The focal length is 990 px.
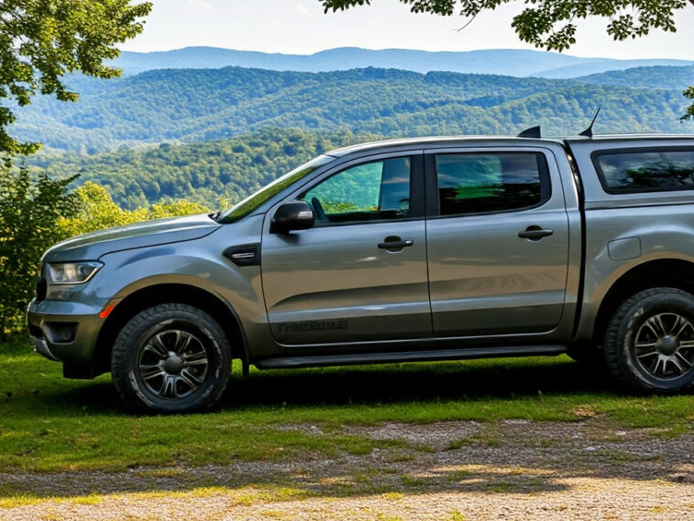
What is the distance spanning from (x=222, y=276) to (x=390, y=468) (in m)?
2.12

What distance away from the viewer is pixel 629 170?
24.5 feet

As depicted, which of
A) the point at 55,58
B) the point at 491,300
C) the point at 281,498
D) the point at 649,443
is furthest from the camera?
the point at 55,58

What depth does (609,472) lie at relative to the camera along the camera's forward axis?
543 centimetres

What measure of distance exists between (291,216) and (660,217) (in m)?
2.75

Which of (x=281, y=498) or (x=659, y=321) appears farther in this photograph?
(x=659, y=321)

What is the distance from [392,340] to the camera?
7.28 meters

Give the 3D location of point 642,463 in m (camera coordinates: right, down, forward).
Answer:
(1.70, 1.16, 5.64)

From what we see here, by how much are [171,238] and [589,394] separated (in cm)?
338

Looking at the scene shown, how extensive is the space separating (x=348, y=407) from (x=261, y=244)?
55.7 inches

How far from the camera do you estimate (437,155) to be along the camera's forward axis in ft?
24.1

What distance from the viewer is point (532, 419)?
6863mm

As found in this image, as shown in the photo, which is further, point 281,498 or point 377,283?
point 377,283

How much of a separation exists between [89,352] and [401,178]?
254 centimetres

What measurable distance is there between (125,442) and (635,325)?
147 inches

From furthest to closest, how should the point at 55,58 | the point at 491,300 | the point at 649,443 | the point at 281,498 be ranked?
the point at 55,58 > the point at 491,300 > the point at 649,443 > the point at 281,498

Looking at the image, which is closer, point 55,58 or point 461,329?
point 461,329

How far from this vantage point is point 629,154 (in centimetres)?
751

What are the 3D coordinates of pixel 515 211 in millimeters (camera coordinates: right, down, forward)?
(1242, -364, 7288)

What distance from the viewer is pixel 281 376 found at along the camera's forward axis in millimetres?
9071

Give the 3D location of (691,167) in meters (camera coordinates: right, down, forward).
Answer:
(2.65, -0.71, 7.52)

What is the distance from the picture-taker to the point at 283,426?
22.2ft

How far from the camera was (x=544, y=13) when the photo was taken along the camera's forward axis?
45.8 ft
